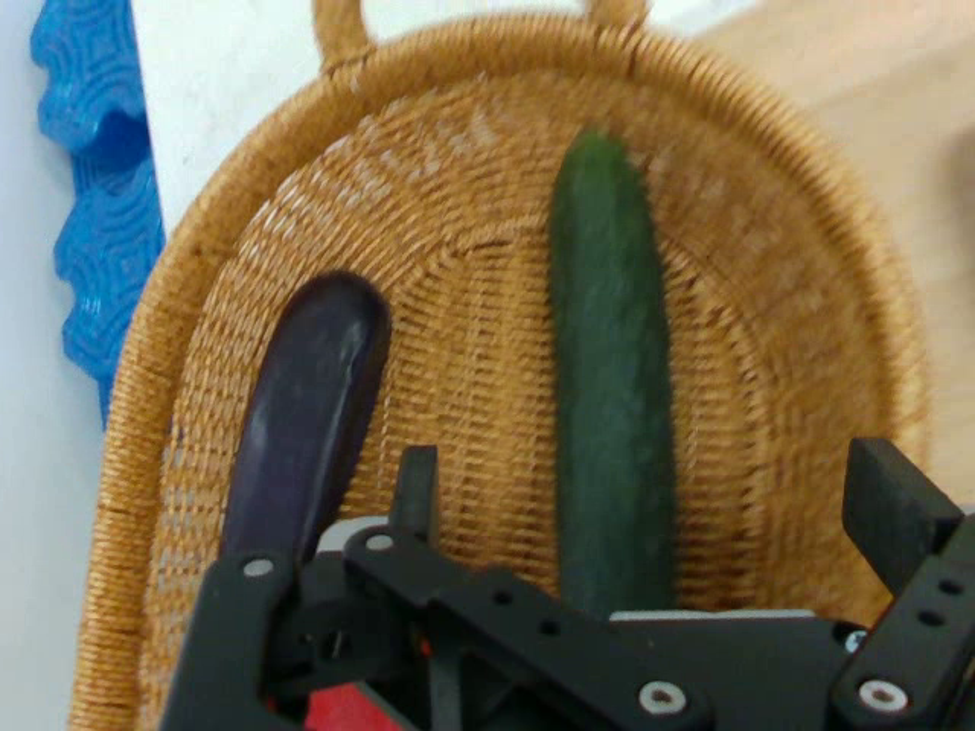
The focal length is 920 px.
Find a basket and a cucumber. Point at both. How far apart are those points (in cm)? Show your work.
Basket: at (791, 351), depth ≈ 29.5 cm
Cucumber: at (610, 383), depth ≈ 27.9 cm
Difference in the image plane ≈ 6.0 cm
Depth difference = 29.5 − 27.9 = 1.6 cm
Straight-line distance = √(difference in the image plane² + depth difference²) = √(6.0² + 1.6²) = 6.2 cm
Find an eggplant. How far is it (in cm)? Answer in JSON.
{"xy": [305, 413], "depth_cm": 32.3}
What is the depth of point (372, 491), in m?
0.35
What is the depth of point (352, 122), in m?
0.32
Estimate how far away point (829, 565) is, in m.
0.27
